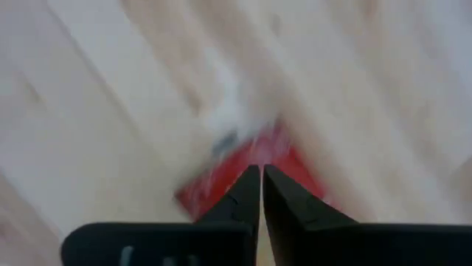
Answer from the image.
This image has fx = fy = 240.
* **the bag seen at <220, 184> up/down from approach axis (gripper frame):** 4.3 cm down
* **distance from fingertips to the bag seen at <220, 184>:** 7.7 cm
